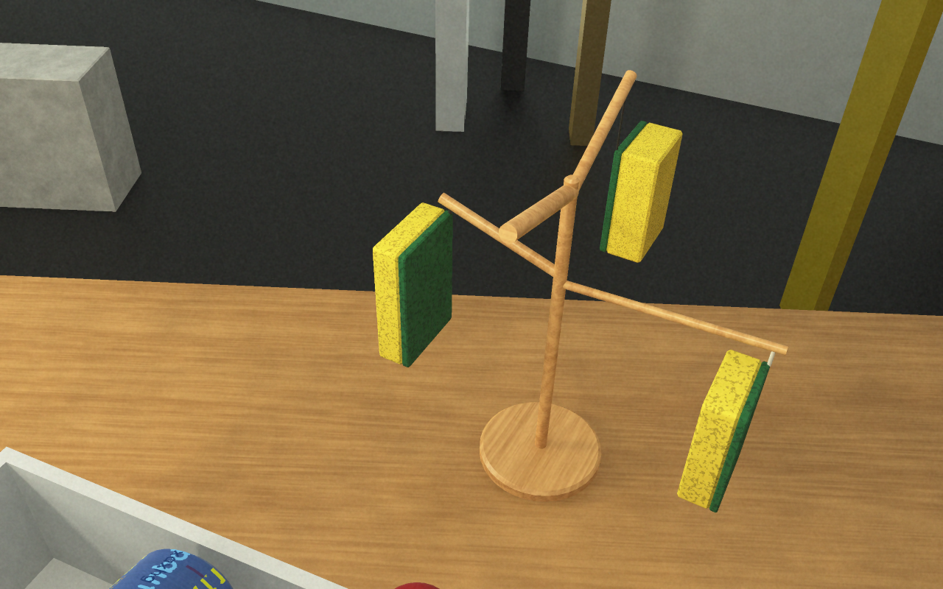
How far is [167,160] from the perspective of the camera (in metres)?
2.92

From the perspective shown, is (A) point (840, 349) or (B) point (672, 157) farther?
(A) point (840, 349)

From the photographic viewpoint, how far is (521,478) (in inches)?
28.62

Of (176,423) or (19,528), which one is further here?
(176,423)

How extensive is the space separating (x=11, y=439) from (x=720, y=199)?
2446 millimetres

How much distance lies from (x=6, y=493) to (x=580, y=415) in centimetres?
48.2

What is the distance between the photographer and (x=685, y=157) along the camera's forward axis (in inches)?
119.24

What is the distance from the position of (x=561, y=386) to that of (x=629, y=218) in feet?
0.70

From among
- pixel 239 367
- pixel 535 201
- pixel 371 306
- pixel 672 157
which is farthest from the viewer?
pixel 535 201

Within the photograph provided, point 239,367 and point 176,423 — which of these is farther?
point 239,367

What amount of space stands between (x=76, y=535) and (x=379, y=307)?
27.8 centimetres

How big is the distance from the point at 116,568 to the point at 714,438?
1.465 feet

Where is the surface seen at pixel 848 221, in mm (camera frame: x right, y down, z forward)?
(880, -171, 1963)

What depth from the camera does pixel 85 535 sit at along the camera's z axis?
24.19 inches

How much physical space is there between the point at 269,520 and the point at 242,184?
88.96 inches

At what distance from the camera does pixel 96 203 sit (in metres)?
2.64

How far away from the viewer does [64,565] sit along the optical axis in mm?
662

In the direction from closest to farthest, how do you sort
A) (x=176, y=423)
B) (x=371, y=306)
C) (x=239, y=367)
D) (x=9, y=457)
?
(x=9, y=457) → (x=176, y=423) → (x=239, y=367) → (x=371, y=306)

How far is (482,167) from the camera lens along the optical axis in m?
2.94

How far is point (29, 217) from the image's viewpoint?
262.7 cm

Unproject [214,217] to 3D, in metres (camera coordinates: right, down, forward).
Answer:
(-0.811, -0.243, 2.653)

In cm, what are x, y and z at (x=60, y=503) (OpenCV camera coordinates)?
(-29.2, 14.9, 59.7)

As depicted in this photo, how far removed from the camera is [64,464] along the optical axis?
743 mm
